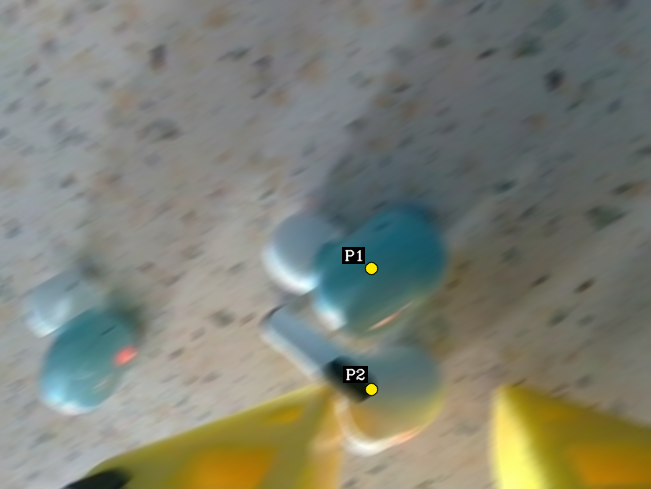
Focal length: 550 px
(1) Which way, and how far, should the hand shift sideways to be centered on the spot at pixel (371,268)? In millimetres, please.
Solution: 7 to the left
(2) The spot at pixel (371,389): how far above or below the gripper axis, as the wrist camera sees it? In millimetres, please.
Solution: 11 up
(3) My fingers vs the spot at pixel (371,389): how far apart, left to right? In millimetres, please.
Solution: 7 to the left
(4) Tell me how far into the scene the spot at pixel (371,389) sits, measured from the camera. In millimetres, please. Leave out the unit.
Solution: 83
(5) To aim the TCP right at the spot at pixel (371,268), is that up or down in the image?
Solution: up
